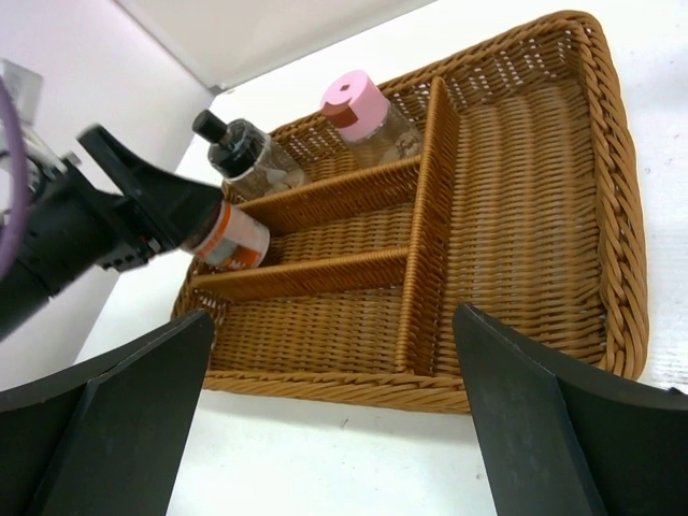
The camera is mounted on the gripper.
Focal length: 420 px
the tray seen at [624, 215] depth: 22.0 cm
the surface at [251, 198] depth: 45.2 cm
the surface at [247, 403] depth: 39.8 cm
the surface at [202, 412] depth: 42.9 cm
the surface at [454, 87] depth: 37.5 cm
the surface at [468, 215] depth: 34.1 cm
